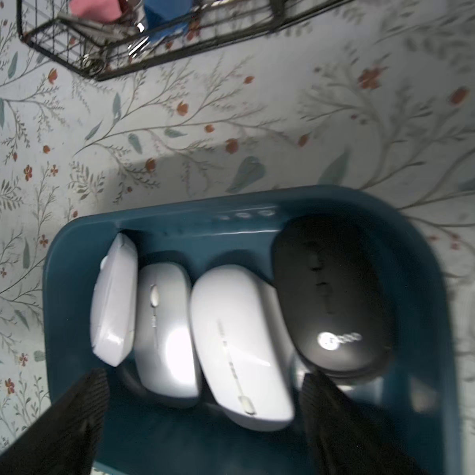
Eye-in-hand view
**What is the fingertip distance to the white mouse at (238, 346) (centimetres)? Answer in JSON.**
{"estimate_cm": 9}

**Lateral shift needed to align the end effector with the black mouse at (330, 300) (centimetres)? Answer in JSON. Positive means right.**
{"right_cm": 7}

